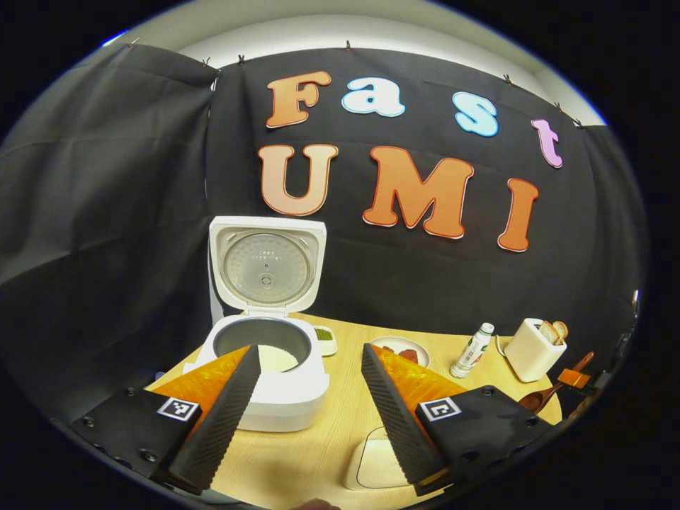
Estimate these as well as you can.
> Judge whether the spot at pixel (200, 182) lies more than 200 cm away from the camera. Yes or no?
No.
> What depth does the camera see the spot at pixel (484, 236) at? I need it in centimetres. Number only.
64.6
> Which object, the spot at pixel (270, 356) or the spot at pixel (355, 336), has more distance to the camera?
spot at pixel (355, 336)
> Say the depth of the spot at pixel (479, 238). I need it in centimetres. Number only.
65.2
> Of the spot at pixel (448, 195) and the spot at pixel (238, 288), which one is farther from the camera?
spot at pixel (448, 195)
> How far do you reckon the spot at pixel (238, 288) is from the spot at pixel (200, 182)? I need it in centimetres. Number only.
67.2
